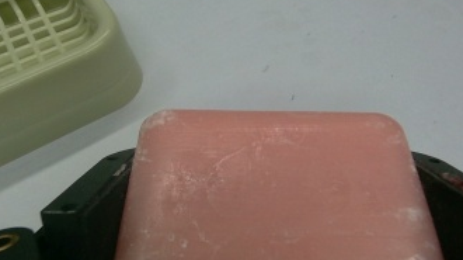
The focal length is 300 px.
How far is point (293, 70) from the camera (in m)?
0.153
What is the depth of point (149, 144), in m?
0.077
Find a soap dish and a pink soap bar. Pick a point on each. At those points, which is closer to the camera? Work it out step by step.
Soap dish: at (39, 69), depth ≈ 11.1 cm
Pink soap bar: at (277, 225), depth ≈ 6.6 cm
Compare the depths: 6.6 < 11.1
Closer: pink soap bar
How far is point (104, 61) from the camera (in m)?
0.122
